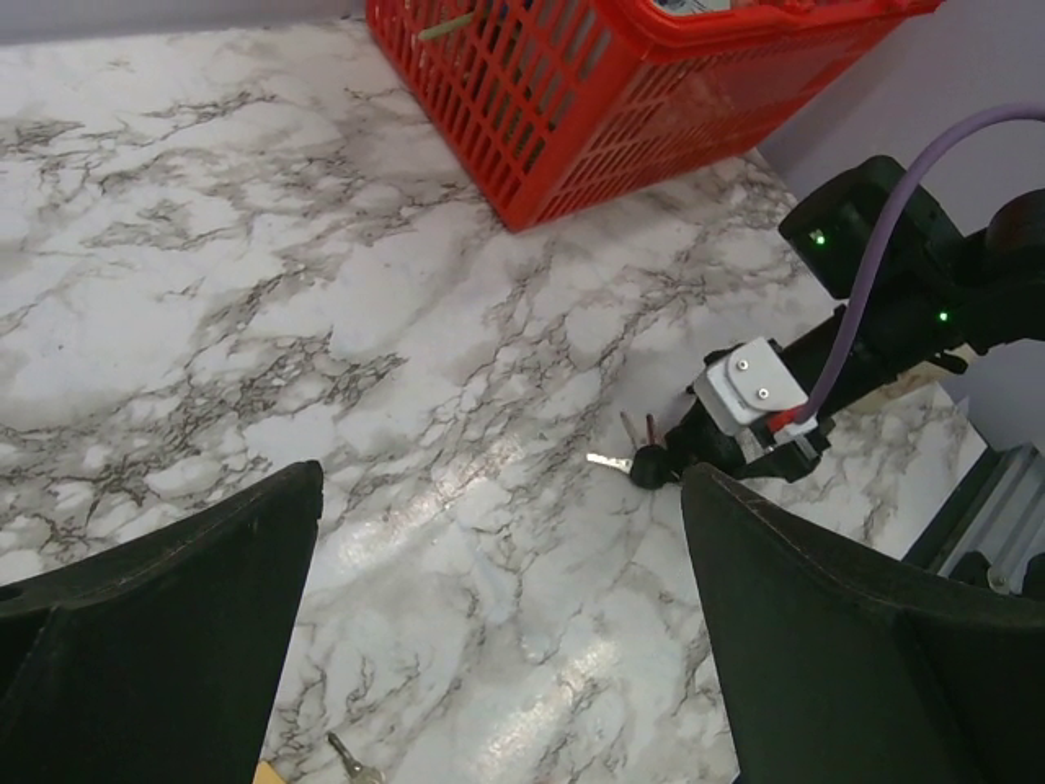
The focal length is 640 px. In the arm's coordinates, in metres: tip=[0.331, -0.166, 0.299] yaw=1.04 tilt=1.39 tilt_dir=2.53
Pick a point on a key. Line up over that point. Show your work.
Key: pixel (618, 464)
Spot straight below the gripper: (334, 642)
Gap right in the image ~ 0.200 m
Gap up in the image ~ 0.143 m
Image right, in the arm's axes = (cos(yaw), sin(yaw)) = (cos(1.04), sin(1.04)) = (0.506, 0.862)
Image up, in the arm's axes = (-sin(yaw), cos(yaw)) = (-0.862, 0.506)
Move = gap right * image right + gap up * image up = 0.200 * (0.506, 0.862) + 0.143 * (-0.862, 0.506) = (-0.022, 0.245) m
New position = tip + move = (0.331, -0.166) + (-0.022, 0.245) = (0.309, 0.079) m
Length of the move = sqrt((-0.022)**2 + 0.245**2) = 0.246 m
Lined up already (within 0.02 m)? 0.246 >= 0.02, so no
